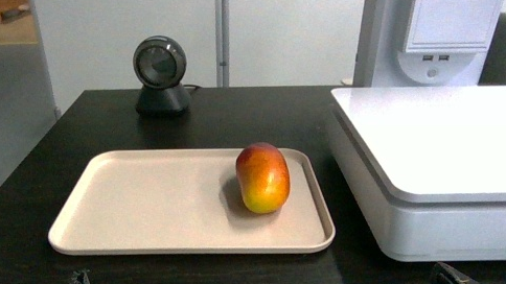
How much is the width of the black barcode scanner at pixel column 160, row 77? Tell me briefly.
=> roughly 0.080 m
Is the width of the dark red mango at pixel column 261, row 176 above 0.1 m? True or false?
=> false
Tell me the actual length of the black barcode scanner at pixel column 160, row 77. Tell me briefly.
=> close to 0.133 m
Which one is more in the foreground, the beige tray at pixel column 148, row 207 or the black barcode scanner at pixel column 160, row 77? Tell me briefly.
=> That would be the beige tray.
